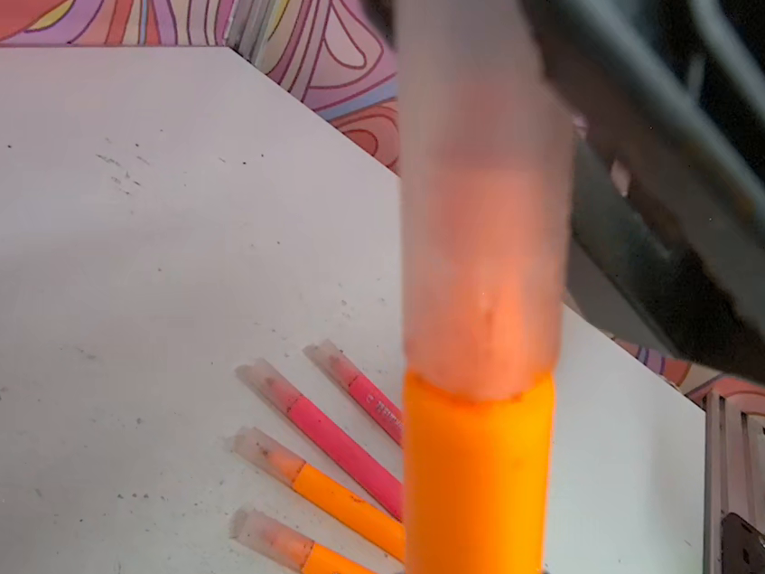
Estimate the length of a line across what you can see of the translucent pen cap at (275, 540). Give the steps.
Actual span ≈ 4.4 cm
Endpoints: (233, 519), (308, 557)
Span in the image = √((308 - 233)² + (557 - 519)²) = 84 px
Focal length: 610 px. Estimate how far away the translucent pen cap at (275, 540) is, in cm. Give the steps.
Distance = focal length · actual span / span in the image = 610 · 4.4 / 84 = 32.0 cm
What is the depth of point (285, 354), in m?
0.41
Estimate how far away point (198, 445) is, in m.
0.33
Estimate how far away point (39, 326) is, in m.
0.34
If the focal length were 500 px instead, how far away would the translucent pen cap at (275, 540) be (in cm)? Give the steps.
Distance = focal length · actual span / span in the image = 500 · 4.4 / 84 = 26.2 cm
